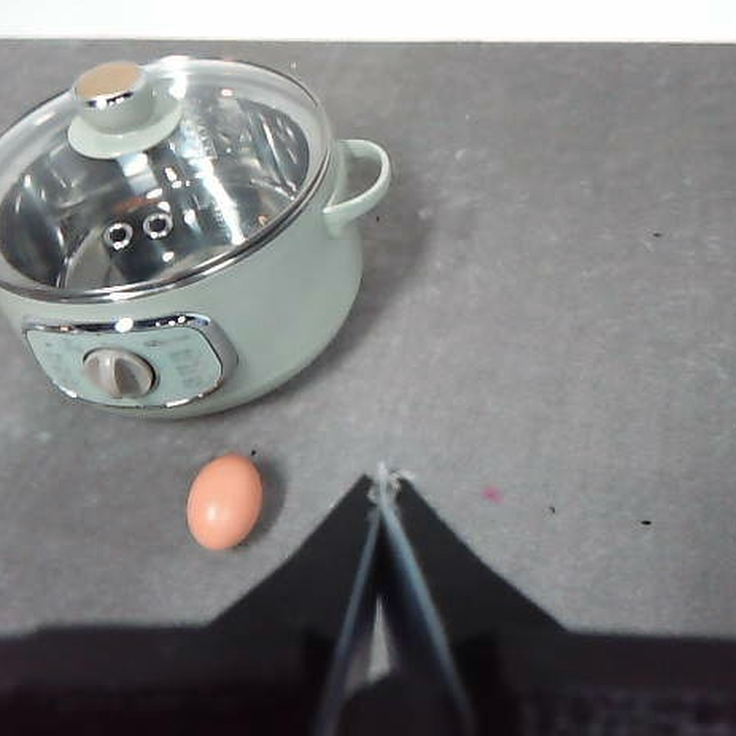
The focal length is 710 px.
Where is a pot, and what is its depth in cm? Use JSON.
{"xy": [212, 317], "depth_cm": 40.6}
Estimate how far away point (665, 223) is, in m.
0.55
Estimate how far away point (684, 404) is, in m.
0.45
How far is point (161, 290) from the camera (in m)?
0.39
